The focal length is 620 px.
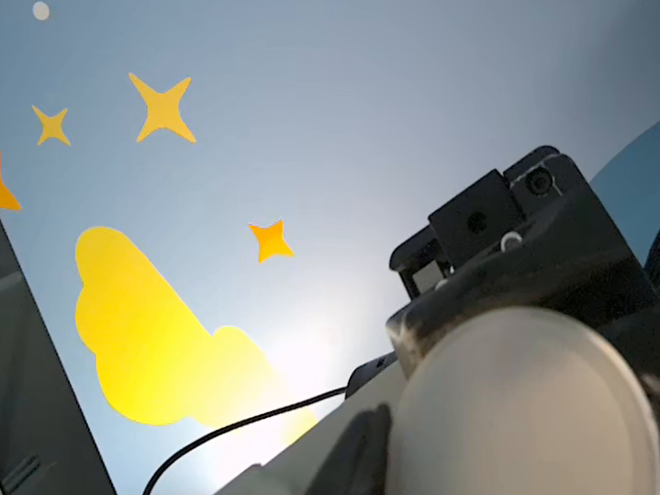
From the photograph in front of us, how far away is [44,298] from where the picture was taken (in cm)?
107.3

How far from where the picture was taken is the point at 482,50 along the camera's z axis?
2.466 feet

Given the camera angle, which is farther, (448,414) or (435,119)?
(435,119)

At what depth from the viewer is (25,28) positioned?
935 millimetres

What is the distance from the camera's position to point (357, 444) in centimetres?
9.1

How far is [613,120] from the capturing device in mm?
730

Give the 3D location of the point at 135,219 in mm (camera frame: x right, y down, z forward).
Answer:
(-255, -50, 974)

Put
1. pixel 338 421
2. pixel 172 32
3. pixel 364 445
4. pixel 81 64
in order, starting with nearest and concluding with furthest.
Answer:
1. pixel 364 445
2. pixel 338 421
3. pixel 172 32
4. pixel 81 64

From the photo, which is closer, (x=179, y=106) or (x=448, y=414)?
(x=448, y=414)

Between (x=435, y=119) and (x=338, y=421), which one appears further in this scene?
(x=435, y=119)

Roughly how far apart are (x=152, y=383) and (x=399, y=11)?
0.625m

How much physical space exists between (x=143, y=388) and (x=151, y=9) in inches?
20.20

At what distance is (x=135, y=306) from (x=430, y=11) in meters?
0.577

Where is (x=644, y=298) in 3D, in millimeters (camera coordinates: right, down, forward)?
(76, 13, 143)

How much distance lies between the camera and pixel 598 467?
0.087 meters

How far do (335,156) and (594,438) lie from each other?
78.5cm

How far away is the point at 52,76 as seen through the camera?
3.098 ft

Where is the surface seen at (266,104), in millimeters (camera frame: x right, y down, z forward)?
(-80, -182, 861)

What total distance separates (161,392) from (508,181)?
95.6 cm

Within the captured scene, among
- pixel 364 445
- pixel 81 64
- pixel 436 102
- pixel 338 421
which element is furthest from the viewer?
pixel 81 64

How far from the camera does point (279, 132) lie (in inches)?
34.20

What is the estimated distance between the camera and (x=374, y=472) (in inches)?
3.50

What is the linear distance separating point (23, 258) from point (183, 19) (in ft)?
1.356
